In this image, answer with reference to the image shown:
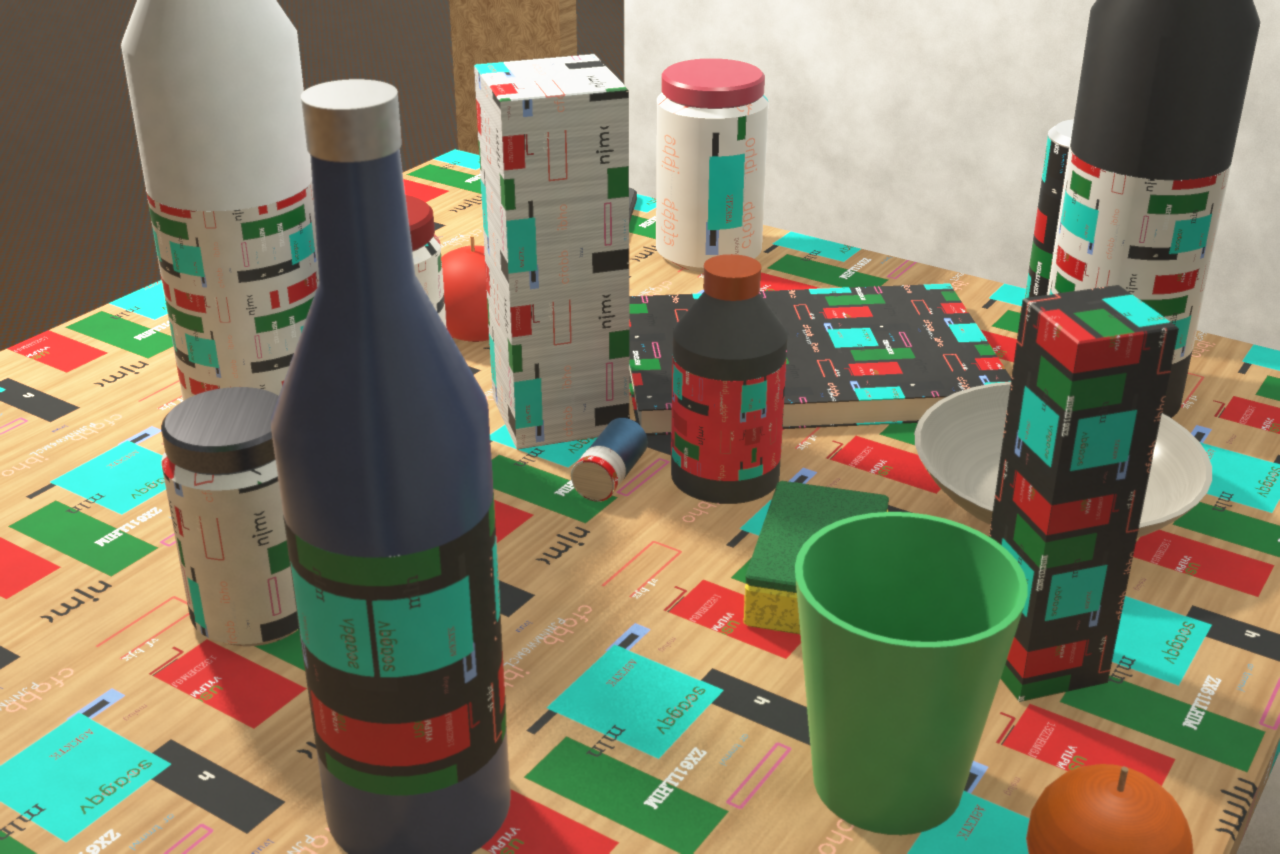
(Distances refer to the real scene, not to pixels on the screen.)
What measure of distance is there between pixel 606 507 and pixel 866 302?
0.280 meters

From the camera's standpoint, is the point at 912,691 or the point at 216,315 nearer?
the point at 912,691

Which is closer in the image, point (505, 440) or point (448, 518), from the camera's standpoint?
point (448, 518)

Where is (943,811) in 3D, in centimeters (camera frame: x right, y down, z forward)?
(12.3, 15.5, 60.9)

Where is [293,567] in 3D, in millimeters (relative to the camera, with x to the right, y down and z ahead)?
(-125, 51, 543)

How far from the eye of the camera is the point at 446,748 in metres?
0.567

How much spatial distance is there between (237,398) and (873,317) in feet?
1.469

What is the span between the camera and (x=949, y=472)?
82.5cm

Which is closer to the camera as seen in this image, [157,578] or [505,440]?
[157,578]

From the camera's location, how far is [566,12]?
3002mm

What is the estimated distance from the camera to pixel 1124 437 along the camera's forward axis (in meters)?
0.619

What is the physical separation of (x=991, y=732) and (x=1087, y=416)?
151 mm

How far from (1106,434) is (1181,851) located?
16.6cm

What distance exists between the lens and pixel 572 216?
80.9 centimetres

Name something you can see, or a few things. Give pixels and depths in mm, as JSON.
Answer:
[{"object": "box", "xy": [1077, 476], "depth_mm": 622}, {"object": "cup", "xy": [896, 692], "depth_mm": 560}]

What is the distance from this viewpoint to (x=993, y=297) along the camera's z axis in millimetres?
1050

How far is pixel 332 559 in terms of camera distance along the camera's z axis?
1.709 feet

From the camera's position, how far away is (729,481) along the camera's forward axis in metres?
0.814
